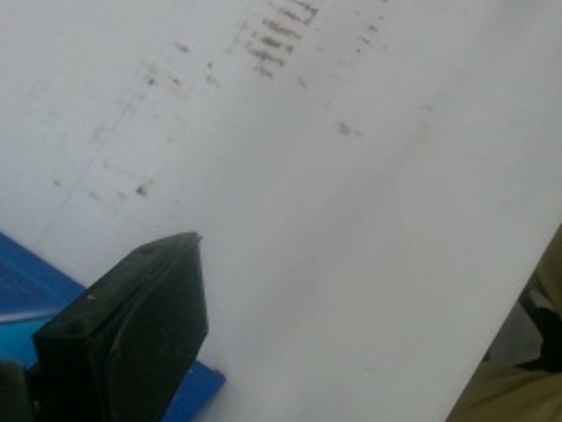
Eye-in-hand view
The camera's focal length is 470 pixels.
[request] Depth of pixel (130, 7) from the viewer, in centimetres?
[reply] 35 centimetres
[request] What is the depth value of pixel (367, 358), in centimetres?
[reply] 31 centimetres
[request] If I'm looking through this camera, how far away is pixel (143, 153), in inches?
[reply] 13 inches
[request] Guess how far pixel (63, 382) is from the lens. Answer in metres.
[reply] 0.07 metres
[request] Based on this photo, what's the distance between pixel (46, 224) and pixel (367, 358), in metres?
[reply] 0.23 metres
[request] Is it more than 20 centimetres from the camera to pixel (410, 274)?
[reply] yes
